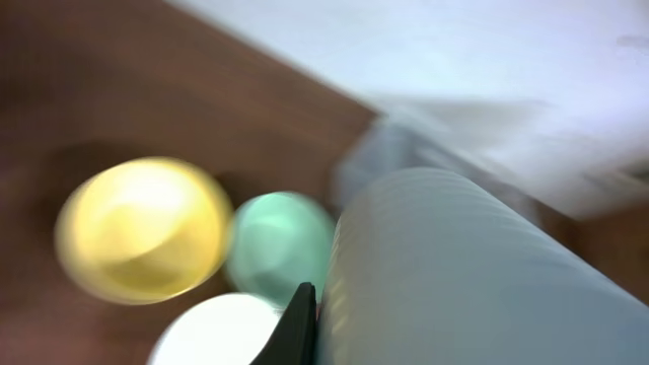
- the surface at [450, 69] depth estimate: 0.54 meters
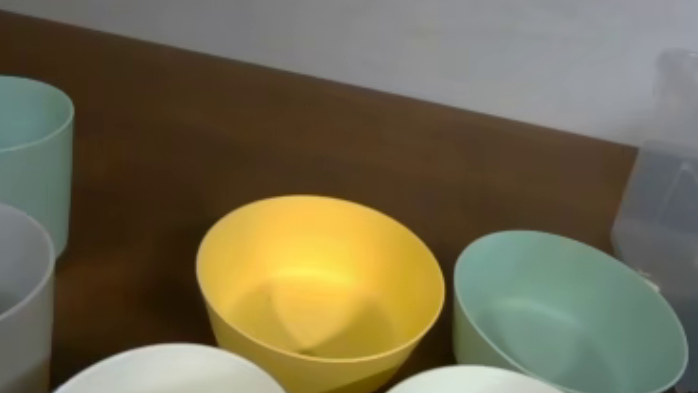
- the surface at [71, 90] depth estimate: 0.51 meters
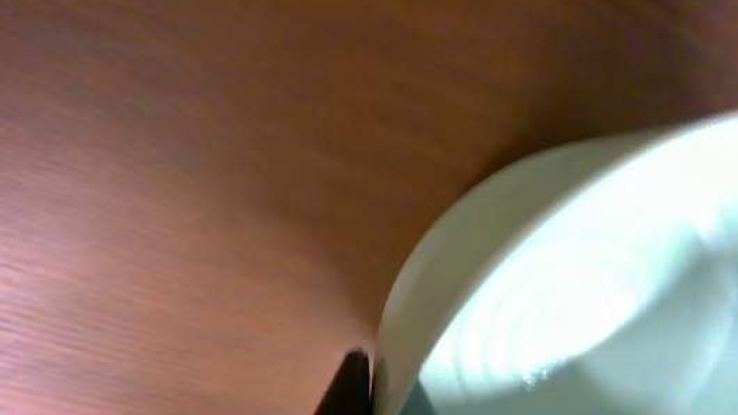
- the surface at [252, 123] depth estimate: 0.10 meters
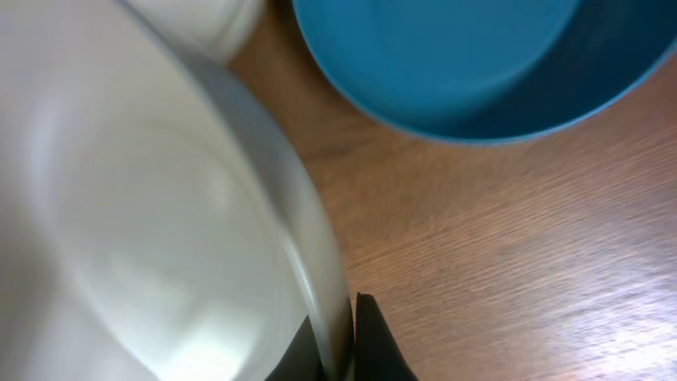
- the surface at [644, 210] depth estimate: 0.19 meters
